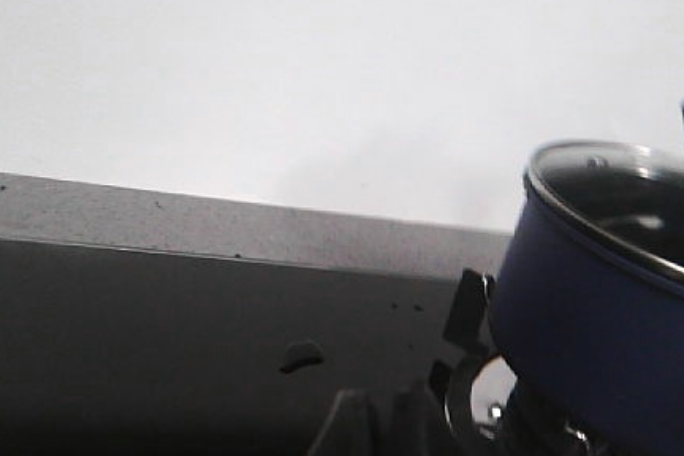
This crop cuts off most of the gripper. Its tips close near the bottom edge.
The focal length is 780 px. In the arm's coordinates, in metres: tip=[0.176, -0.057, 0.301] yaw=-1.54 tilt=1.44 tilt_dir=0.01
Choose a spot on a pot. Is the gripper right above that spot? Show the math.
Pot: pixel (642, 338)
Going straight down, the gripper lands: below the image
Error right in the image ≈ 0.118 m
Error up in the image ≈ 0.158 m
Image right, in the arm's axes = (cos(yaw), sin(yaw)) = (cos(-1.54), sin(-1.54)) = (0.031, -1.000)
Image up, in the arm's axes = (-sin(yaw), cos(yaw)) = (1.000, 0.031)
Move = error right × image right + error up × image up = 0.118 × (0.031, -1.000) + 0.158 × (1.000, 0.031) = (0.162, -0.113) m
Target = tip + move = (0.176, -0.057) + (0.162, -0.113) = (0.338, -0.170) m
Length of the move = √(0.162² + (-0.113)²) = 0.198 m
Lined up (within 0.02 m)? 0.198 ≥ 0.02, so no
